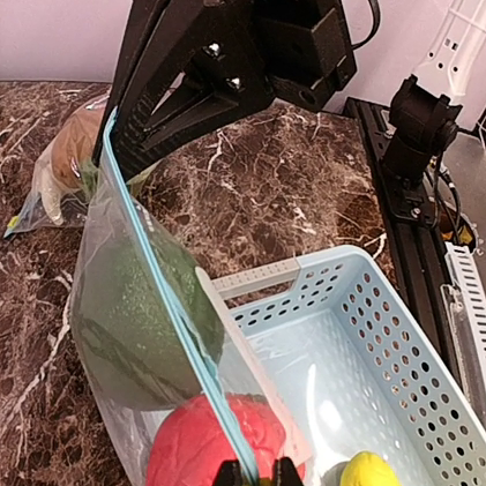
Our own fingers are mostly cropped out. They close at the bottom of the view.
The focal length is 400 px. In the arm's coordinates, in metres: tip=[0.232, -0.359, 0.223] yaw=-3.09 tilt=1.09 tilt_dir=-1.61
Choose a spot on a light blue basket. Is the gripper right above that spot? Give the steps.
Light blue basket: pixel (363, 381)
Spot straight below the gripper: (258, 474)
Offset right in the image ≈ 0.134 m
Offset up in the image ≈ 0.110 m
Image right, in the arm's axes = (cos(yaw), sin(yaw)) = (cos(-3.09), sin(-3.09)) = (-0.999, -0.052)
Image up, in the arm's axes = (-sin(yaw), cos(yaw)) = (0.052, -0.999)
Move = offset right * image right + offset up * image up = 0.134 * (-0.999, -0.052) + 0.110 * (0.052, -0.999) = (-0.128, -0.117) m
Goal = tip + move = (0.232, -0.359) + (-0.128, -0.117) = (0.104, -0.476) m
Length of the move = sqrt((-0.128)^2 + (-0.117)^2) = 0.173 m
Lined up (within 0.02 m)? 0.173 >= 0.02, so no
